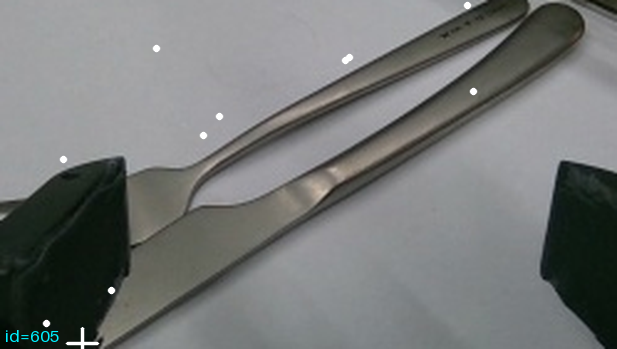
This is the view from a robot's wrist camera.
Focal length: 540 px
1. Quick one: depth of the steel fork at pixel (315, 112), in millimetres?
Maybe 166 millimetres.
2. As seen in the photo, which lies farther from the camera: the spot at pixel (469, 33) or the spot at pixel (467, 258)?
The spot at pixel (469, 33).
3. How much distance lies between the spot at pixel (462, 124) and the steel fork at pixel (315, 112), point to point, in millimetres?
Just about 44 millimetres.
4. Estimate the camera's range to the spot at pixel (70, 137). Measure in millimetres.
The camera is 167 millimetres from the spot at pixel (70, 137).
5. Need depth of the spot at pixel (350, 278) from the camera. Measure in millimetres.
The spot at pixel (350, 278) sits about 135 millimetres away.
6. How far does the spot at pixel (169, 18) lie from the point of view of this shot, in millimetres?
Maybe 198 millimetres.
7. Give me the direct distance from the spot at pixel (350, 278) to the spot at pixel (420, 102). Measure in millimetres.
That's roughly 61 millimetres.
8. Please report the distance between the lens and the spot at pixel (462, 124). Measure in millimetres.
Roughly 162 millimetres.
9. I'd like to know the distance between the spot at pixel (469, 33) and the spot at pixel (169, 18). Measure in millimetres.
They're about 108 millimetres apart.
